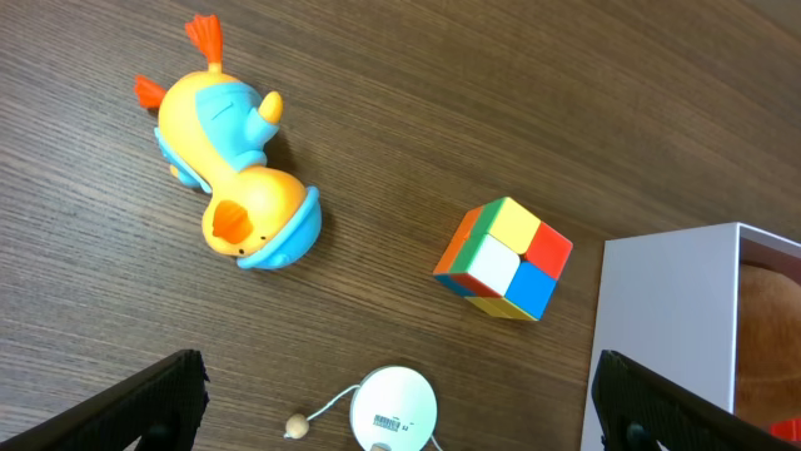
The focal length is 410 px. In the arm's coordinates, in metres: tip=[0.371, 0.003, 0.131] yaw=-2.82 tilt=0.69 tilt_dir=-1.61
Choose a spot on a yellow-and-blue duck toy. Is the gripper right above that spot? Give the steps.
Yellow-and-blue duck toy: at (218, 120)
Spot straight below the gripper: (329, 328)
Offset right in the picture: about -0.059 m
Offset up in the picture: about 0.097 m
Picture right, in the arm's axes = (cos(yaw), sin(yaw)) = (cos(-2.82), sin(-2.82)) = (-0.949, -0.316)
Picture up, in the arm's axes = (-sin(yaw), cos(yaw)) = (0.316, -0.949)
Move = offset right * picture right + offset up * picture up = -0.059 * (-0.949, -0.316) + 0.097 * (0.316, -0.949) = (0.087, -0.073) m
Goal = tip + move = (0.371, 0.003) + (0.087, -0.073) = (0.458, -0.070) m
Distance to move = sqrt(0.087^2 + (-0.073)^2) = 0.114 m
Lined up (within 0.02 m)? 0.114 >= 0.02, so no
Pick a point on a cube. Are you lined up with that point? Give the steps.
Cube: at (505, 257)
Spot straight below the gripper: (329, 328)
Offset right in the picture: about 0.086 m
Offset up in the picture: about 0.039 m
Picture right, in the arm's axes = (cos(yaw), sin(yaw)) = (cos(-2.82), sin(-2.82)) = (-0.949, -0.316)
Picture up, in the arm's axes = (-sin(yaw), cos(yaw)) = (0.316, -0.949)
Move = offset right * picture right + offset up * picture up = 0.086 * (-0.949, -0.316) + 0.039 * (0.316, -0.949) = (-0.069, -0.064) m
Goal = tip + move = (0.371, 0.003) + (-0.069, -0.064) = (0.302, -0.061) m
Distance to move = sqrt((-0.069)^2 + (-0.064)^2) = 0.094 m
Lined up (within 0.02 m)? 0.094 >= 0.02, so no
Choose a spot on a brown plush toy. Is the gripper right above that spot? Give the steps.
Brown plush toy: at (769, 331)
Spot straight below the gripper: (329, 328)
Offset right in the picture: about 0.241 m
Offset up in the picture: about 0.000 m
Picture right, in the arm's axes = (cos(yaw), sin(yaw)) = (cos(-2.82), sin(-2.82)) = (-0.949, -0.316)
Picture up, in the arm's axes = (-sin(yaw), cos(yaw)) = (0.316, -0.949)
Move = offset right * picture right + offset up * picture up = 0.241 * (-0.949, -0.316) + 0.000 * (0.316, -0.949) = (-0.229, -0.076) m
Goal = tip + move = (0.371, 0.003) + (-0.229, -0.076) = (0.142, -0.073) m
Distance to move = sqrt((-0.229)^2 + (-0.076)^2) = 0.241 m
Lined up (within 0.02 m)? 0.241 >= 0.02, so no
